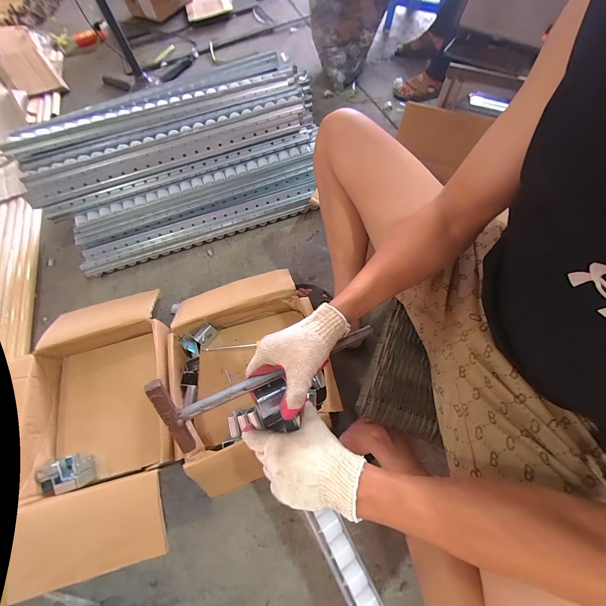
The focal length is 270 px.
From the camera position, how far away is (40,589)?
0.463m

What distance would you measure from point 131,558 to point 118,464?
18.3 cm

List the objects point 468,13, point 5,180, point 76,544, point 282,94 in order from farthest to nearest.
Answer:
1. point 5,180
2. point 282,94
3. point 468,13
4. point 76,544

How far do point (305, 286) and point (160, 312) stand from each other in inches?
17.98

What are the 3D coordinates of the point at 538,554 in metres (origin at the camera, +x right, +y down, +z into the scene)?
(0.196, 0.209, 0.223)

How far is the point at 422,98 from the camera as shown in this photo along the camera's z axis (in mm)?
1112

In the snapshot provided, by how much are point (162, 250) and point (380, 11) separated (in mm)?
1253

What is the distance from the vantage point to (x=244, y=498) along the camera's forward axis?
1.930 feet

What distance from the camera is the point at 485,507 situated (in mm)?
251

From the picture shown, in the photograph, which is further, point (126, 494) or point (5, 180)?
point (5, 180)

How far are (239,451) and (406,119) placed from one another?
0.887 metres

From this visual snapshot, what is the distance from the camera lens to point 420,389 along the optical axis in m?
0.472

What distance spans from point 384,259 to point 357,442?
1.236 ft

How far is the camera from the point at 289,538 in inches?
21.82

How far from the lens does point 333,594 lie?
0.515 metres

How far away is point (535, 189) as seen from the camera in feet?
0.958

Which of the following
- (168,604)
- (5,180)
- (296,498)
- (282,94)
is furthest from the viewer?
(5,180)

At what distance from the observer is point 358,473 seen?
0.294 m

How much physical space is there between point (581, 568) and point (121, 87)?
224.0 cm

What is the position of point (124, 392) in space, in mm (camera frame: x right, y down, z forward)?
(-441, 222, 662)

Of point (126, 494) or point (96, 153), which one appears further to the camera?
point (96, 153)

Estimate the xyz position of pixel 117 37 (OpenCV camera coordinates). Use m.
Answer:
(-1.027, -1.472, 1.483)

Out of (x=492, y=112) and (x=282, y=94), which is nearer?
(x=492, y=112)
